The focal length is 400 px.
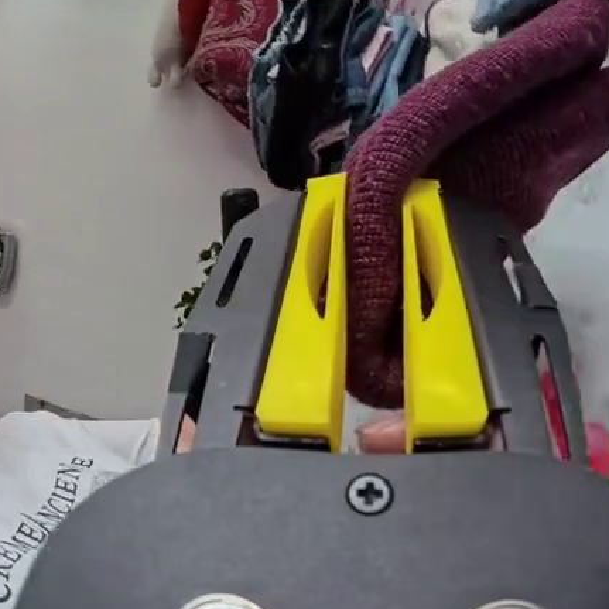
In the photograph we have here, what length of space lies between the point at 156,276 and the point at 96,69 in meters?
1.202

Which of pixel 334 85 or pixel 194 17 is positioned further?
pixel 194 17

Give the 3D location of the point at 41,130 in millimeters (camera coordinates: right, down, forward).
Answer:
(-1538, -869, 1869)

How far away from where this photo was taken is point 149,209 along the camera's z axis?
202.8 centimetres

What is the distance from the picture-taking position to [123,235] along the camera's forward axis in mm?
2047

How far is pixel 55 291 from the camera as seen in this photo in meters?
2.081

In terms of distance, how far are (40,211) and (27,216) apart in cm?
9.4

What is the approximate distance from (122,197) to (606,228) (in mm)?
2167

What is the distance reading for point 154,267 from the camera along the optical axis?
82.33 inches

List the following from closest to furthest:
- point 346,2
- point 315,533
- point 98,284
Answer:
point 315,533 → point 346,2 → point 98,284

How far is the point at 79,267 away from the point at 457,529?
7.842 ft

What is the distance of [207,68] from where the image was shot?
156.2 centimetres

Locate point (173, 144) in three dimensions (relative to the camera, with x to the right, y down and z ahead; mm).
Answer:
(-726, -813, 1961)

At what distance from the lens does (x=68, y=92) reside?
1829 mm

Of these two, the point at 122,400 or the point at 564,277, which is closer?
the point at 564,277

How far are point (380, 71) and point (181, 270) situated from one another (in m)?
1.647

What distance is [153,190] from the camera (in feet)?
6.588

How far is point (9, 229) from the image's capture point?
198.0cm

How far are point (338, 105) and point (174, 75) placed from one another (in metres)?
1.548

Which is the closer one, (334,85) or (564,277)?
(564,277)

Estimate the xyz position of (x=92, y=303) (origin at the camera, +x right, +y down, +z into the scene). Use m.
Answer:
(-1.178, 0.048, 2.108)

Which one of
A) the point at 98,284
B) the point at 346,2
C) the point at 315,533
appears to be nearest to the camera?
the point at 315,533

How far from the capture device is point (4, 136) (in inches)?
72.79
